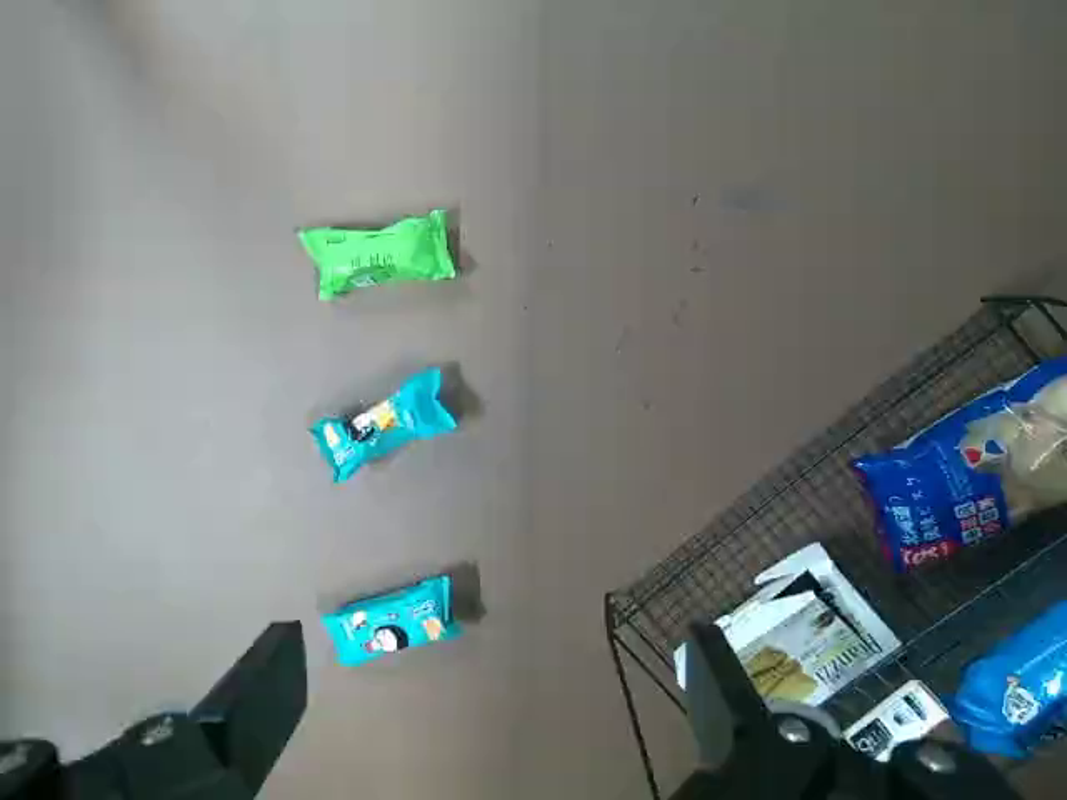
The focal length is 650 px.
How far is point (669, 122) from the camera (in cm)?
51.1
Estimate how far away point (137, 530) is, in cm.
61.1
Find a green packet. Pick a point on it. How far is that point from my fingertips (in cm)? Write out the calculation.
Where the fingertips would meet: at (500, 629), depth ≈ 15.6 cm
Green packet: at (405, 250), depth ≈ 52.3 cm
Ahead = object depth − fingertip depth = 52.3 − 15.6 = 36.7 cm
Right of the fingertips ≈ -9.7 cm
Down from the fingertips ≈ -17.8 cm
Distance = √(ahead² + right² + down²) = √(36.7² + (-9.7)² + (-17.8)²) = 41.9 cm
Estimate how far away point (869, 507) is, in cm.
53.6
